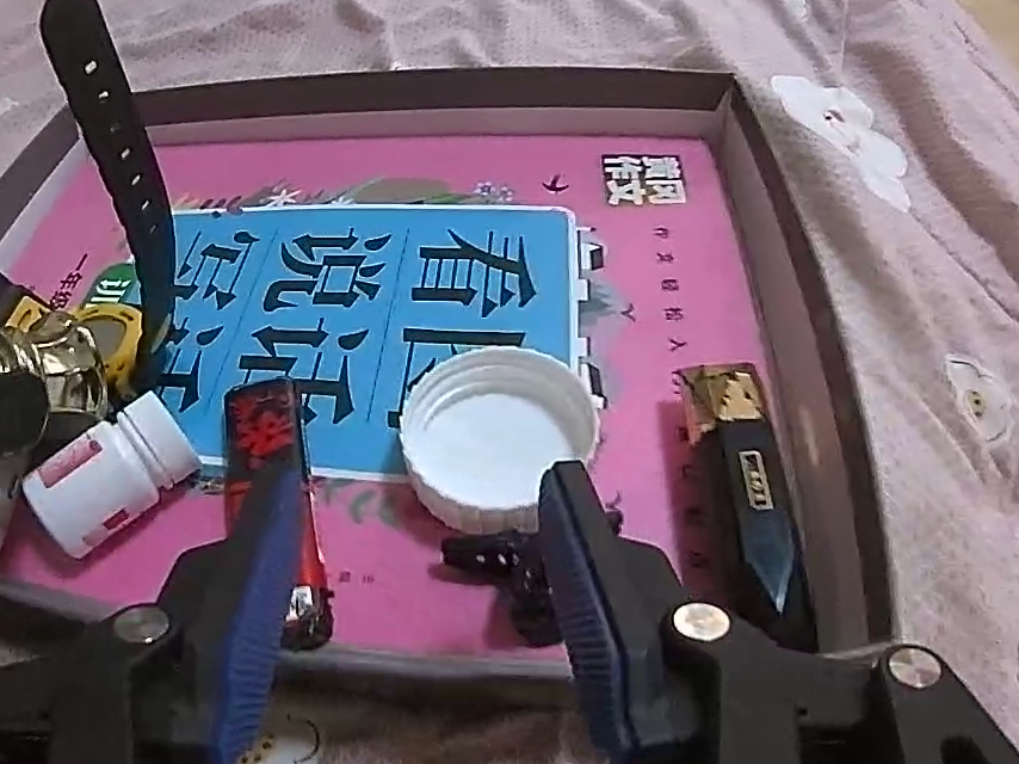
Tell me the distance between the white pill bottle @ column 106, row 469 and the red lighter @ column 265, row 437. Use meters.
=> 0.044
How broad is the white cap @ column 500, row 437 in meters?
=> 0.050
Please compare the tray @ column 433, row 87 and the small black clip @ column 494, row 553 and say which is nearer to the camera.
=> small black clip
Measure the straight-line distance from the tray @ column 433, row 87 to the black-and-gold lighter @ column 742, row 475. Use meters.
=> 0.200
Find the depth of the white pill bottle @ column 106, row 469. Use meters.
=> 0.174
